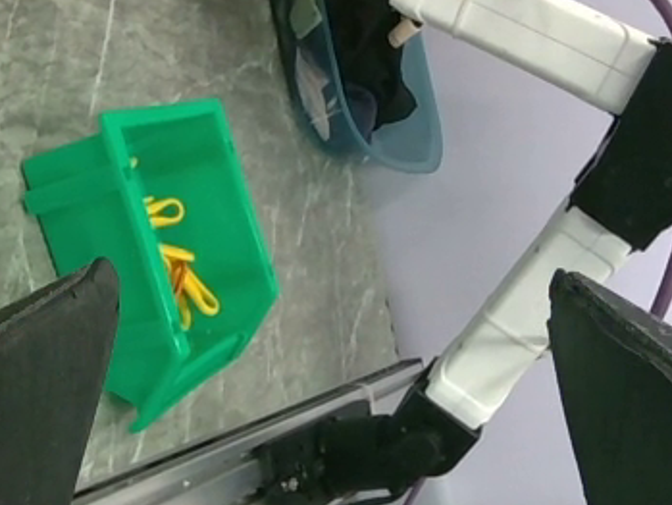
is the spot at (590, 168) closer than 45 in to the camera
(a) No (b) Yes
(b) Yes
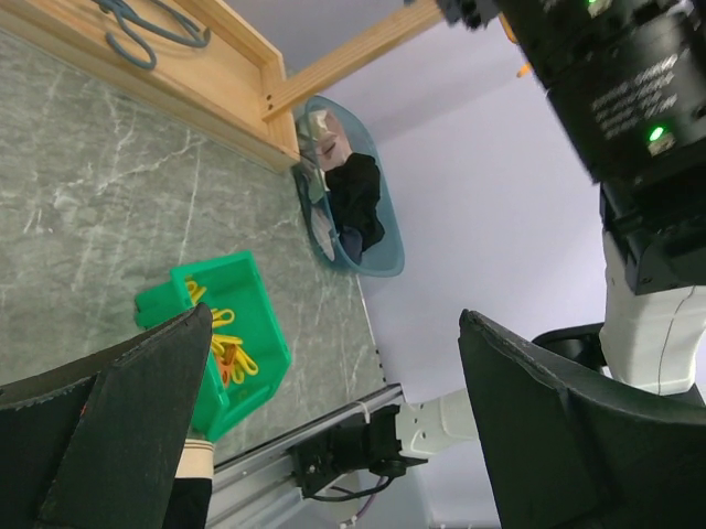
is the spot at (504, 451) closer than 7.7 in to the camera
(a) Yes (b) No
(a) Yes
